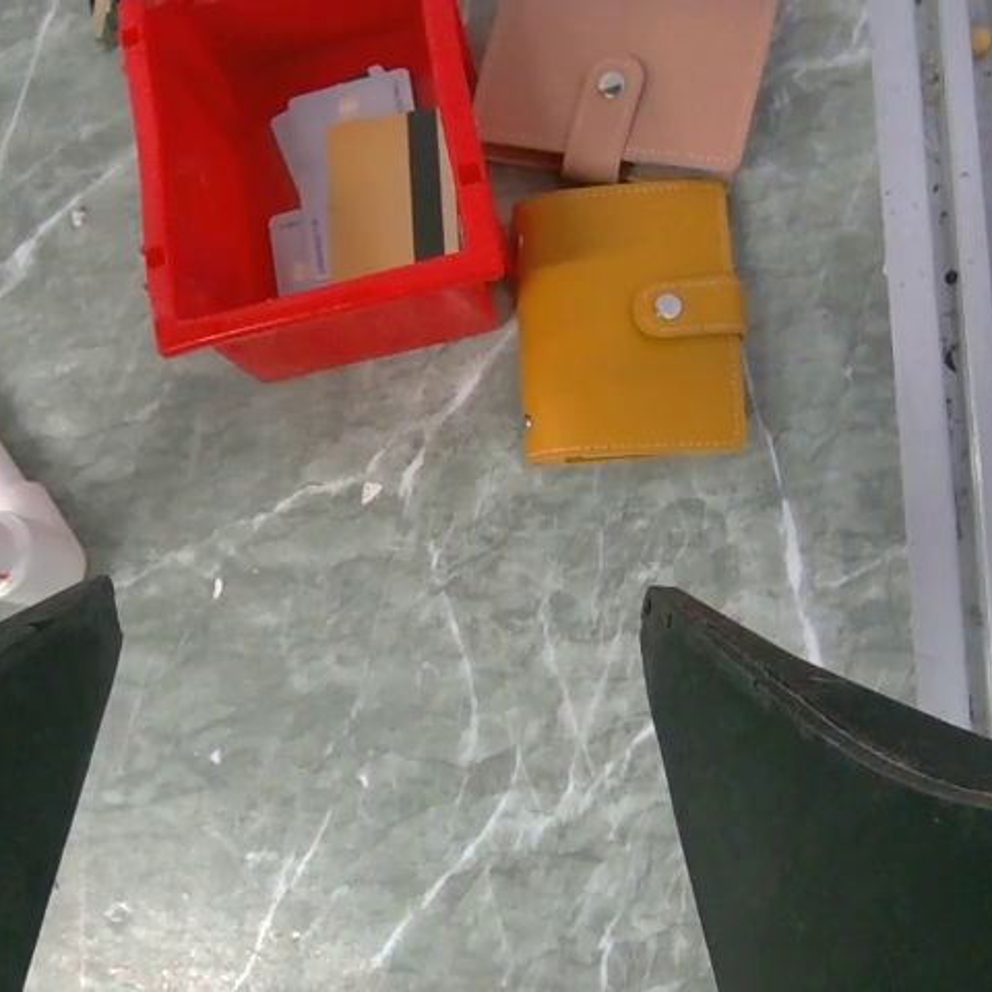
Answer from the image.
Input: What's the card holder near column 627, row 298's width?
(A) 16 cm
(B) 23 cm
(C) 11 cm
(D) 8 cm
Output: D
